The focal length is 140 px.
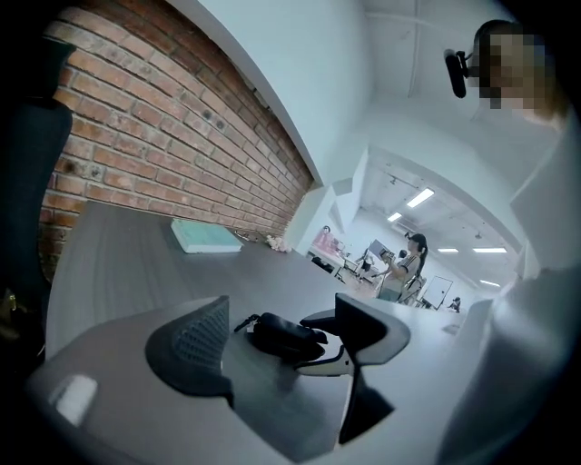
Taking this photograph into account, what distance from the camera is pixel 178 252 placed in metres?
0.34

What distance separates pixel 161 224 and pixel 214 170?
1.084ft

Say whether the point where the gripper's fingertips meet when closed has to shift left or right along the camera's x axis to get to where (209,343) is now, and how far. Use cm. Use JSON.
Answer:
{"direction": "left", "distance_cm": 6.3}

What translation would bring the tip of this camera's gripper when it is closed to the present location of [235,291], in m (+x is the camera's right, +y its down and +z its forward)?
(-0.149, 0.112, 0.231)

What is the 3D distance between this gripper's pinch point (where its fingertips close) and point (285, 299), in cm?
36.5

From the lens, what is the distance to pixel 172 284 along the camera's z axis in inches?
9.23

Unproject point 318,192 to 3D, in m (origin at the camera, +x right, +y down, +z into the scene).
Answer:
(0.316, -0.395, 1.371)

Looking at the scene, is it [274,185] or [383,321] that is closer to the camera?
[383,321]

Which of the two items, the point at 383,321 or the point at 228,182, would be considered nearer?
the point at 383,321

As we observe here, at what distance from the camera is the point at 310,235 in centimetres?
154.7

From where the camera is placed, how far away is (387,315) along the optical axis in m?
0.07

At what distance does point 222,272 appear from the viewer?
0.38m

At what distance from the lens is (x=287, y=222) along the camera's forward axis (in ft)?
4.58

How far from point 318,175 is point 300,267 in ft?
2.70

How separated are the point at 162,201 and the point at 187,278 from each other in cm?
37.9

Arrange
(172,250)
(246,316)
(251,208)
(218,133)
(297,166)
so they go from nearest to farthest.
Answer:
(246,316), (172,250), (218,133), (251,208), (297,166)

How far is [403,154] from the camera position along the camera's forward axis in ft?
3.63

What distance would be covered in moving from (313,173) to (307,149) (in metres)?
0.36

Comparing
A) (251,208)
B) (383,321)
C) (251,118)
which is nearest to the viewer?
(383,321)

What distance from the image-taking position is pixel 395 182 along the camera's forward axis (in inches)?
111.37

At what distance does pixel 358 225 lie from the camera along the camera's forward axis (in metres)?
4.75

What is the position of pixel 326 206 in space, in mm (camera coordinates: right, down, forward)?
(446, -271, 1530)

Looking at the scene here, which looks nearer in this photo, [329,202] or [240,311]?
[240,311]

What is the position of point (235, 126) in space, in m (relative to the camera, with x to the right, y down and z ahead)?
(-0.237, -0.474, 0.517)

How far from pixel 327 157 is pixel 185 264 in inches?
48.46

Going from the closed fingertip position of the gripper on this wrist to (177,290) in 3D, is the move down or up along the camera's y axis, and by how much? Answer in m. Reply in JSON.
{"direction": "down", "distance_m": 0.075}

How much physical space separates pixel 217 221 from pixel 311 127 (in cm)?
79.9
